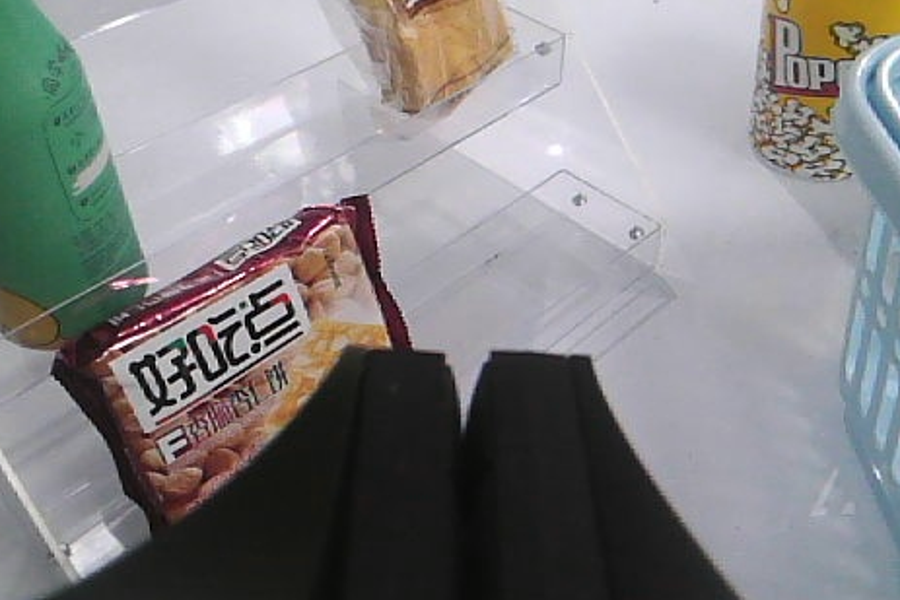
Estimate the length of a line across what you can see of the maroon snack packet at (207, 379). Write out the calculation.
Physical size ~ 13.1 cm
Opposite edges: (108, 440), (380, 275)
Size in the image = sqrt((380 - 108)**2 + (440 - 275)**2) = 318 px
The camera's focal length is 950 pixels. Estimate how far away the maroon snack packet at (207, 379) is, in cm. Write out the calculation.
Distance from the camera = focal length * physical size / size in the image = 950 * 13.1 / 318 = 39.1 cm
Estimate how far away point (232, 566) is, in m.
0.072
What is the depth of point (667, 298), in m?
0.549
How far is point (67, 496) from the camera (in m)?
0.455
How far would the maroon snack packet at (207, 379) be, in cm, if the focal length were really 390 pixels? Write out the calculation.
Distance from the camera = focal length * physical size / size in the image = 390 * 13.1 / 318 = 16.1 cm
